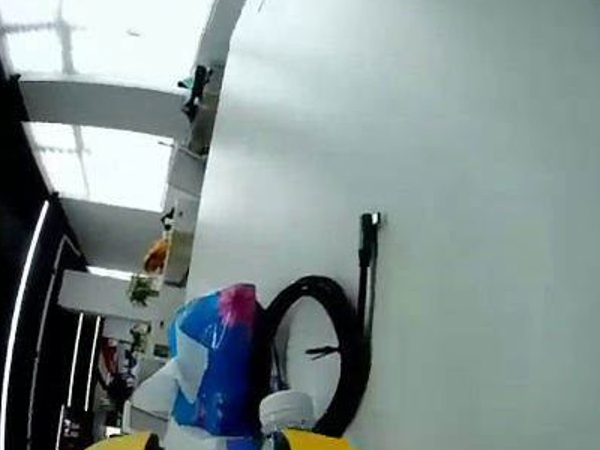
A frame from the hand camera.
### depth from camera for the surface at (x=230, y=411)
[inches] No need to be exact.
9

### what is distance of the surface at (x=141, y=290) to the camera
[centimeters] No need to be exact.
301

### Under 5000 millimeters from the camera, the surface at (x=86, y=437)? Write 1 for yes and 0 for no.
1

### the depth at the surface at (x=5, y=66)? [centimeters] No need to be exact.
167

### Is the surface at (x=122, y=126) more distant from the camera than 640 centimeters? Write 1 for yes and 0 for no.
0

